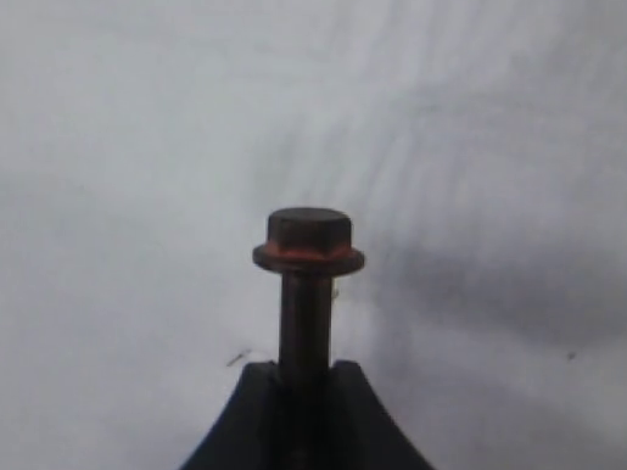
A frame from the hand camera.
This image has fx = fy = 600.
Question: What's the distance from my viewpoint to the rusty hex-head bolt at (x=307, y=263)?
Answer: 96 mm

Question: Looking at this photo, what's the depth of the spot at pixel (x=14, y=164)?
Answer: 171 mm

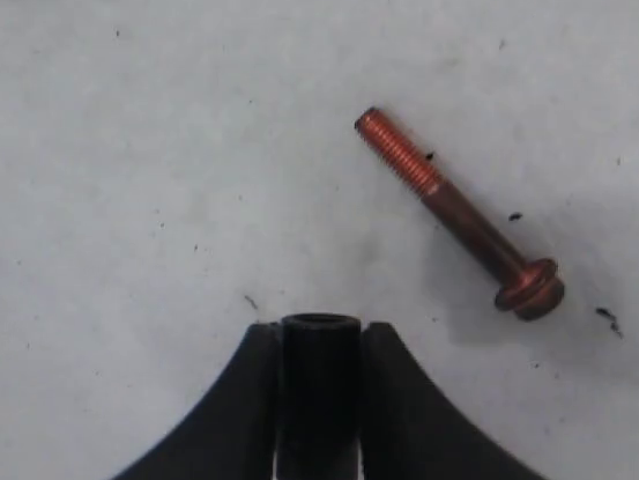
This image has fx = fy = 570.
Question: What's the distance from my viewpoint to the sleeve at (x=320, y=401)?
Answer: 108 mm

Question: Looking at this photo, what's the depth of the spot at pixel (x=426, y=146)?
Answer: 162 mm

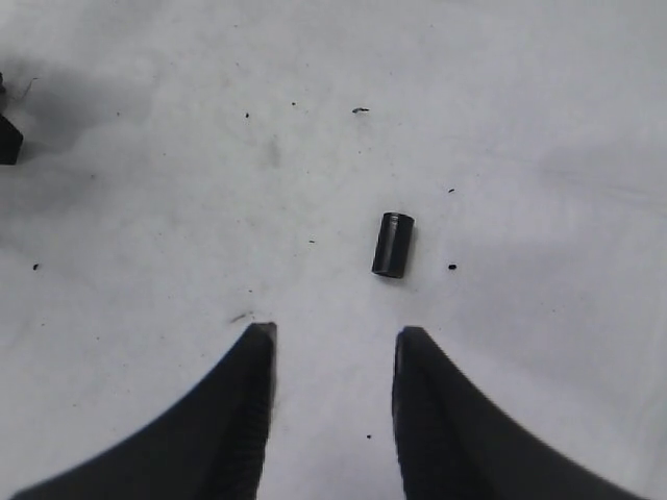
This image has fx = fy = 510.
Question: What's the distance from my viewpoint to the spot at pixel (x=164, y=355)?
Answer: 294 mm

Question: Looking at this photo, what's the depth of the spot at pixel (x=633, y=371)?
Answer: 272 mm

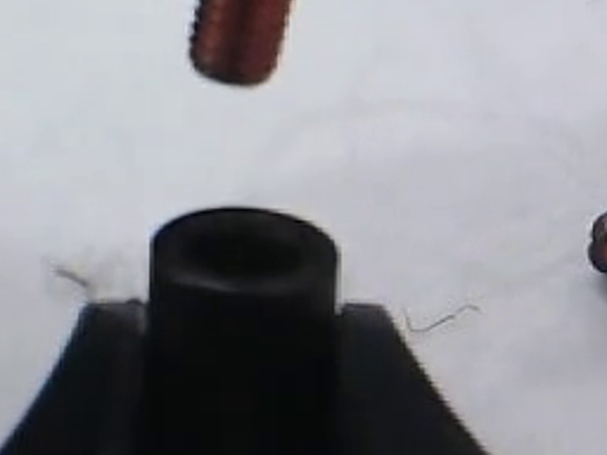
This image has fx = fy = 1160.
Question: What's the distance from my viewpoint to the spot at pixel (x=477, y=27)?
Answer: 404 mm

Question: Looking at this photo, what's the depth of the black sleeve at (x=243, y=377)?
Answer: 109 mm

